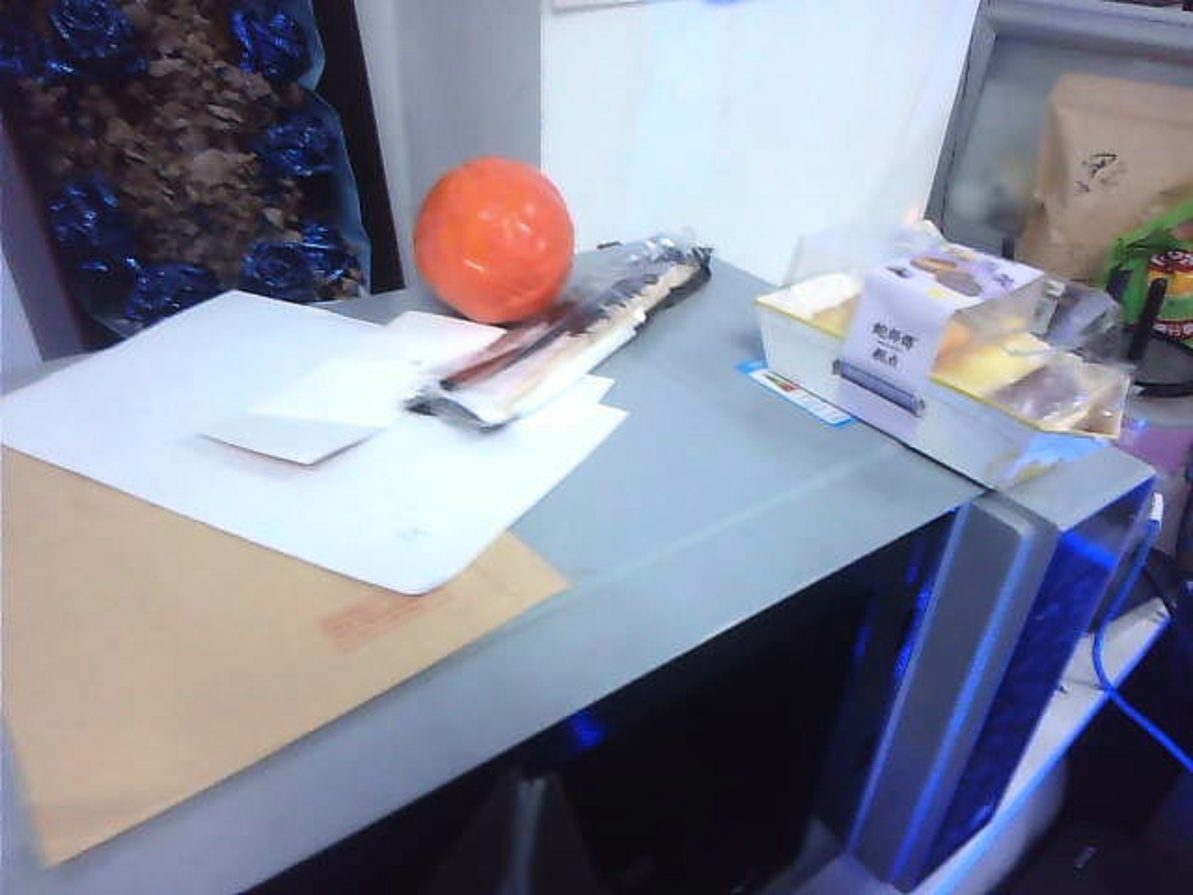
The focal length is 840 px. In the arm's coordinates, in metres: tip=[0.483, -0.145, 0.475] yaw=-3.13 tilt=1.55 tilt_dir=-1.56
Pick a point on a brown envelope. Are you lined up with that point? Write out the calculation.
Brown envelope: pixel (176, 651)
Going straight down, the gripper lands: below the image
Error right in the image ≈ -0.111 m
Error up in the image ≈ 0.107 m
Image right, in the arm's axes = (cos(yaw), sin(yaw)) = (cos(-3.13), sin(-3.13)) = (-1.000, -0.012)
Image up, in the arm's axes = (-sin(yaw), cos(yaw)) = (0.012, -1.000)
Move = error right · image right + error up · image up = -0.111 · (-1.000, -0.012) + 0.107 · (0.012, -1.000) = (0.112, -0.106) m
Goal = tip + move = (0.483, -0.145) + (0.112, -0.106) = (0.595, -0.251) m
Length of the move = √(0.112² + (-0.106)²) = 0.154 m
Lined up (within 0.02 m)? 0.154 ≥ 0.02, so no
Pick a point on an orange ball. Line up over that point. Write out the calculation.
Orange ball: pixel (494, 241)
Going straight down, the gripper lands: below the image
Error right in the image ≈ -0.046 m
Error up in the image ≈ 0.302 m
Image right, in the arm's axes = (cos(yaw), sin(yaw)) = (cos(-3.13), sin(-3.13)) = (-1.000, -0.012)
Image up, in the arm's axes = (-sin(yaw), cos(yaw)) = (0.012, -1.000)
Move = error right · image right + error up · image up = -0.046 · (-1.000, -0.012) + 0.302 · (0.012, -1.000) = (0.050, -0.301) m
Goal = tip + move = (0.483, -0.145) + (0.050, -0.301) = (0.533, -0.446) m
Length of the move = √(0.050² + (-0.301)²) = 0.305 m
Lined up already (within 0.02 m)? 0.305 ≥ 0.02, so no
